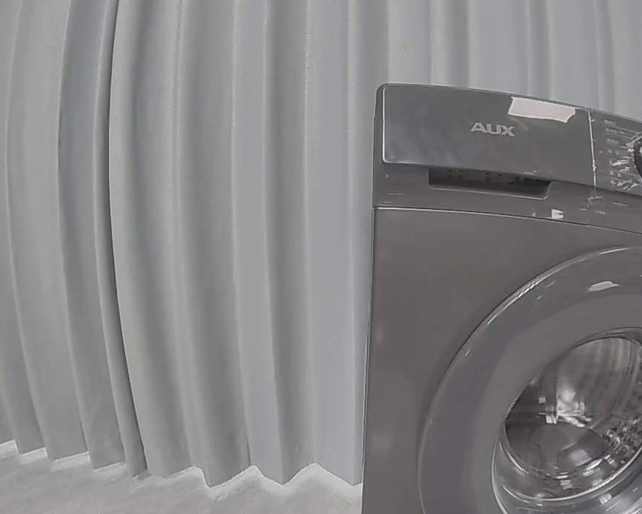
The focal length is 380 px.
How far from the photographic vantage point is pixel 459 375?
1.160 feet

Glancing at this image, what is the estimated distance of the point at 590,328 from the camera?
35.3cm

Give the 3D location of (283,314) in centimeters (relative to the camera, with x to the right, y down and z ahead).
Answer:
(-9.3, 13.9, 94.9)

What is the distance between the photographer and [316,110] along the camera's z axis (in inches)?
36.08

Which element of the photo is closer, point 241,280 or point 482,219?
point 482,219

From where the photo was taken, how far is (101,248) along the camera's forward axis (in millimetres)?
914

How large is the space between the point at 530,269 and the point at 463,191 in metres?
0.104

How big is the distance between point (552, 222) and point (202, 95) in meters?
0.852

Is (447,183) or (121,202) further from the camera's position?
(121,202)

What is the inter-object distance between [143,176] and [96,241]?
20.0cm

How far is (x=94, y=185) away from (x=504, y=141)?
91.9 centimetres

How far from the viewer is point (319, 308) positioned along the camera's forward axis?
941 millimetres

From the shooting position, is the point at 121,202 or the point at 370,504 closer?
the point at 370,504

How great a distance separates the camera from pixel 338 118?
89.9 centimetres

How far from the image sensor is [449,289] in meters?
0.374

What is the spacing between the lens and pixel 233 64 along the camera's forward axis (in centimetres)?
92.9

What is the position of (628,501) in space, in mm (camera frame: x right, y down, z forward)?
(450, 320, 371)
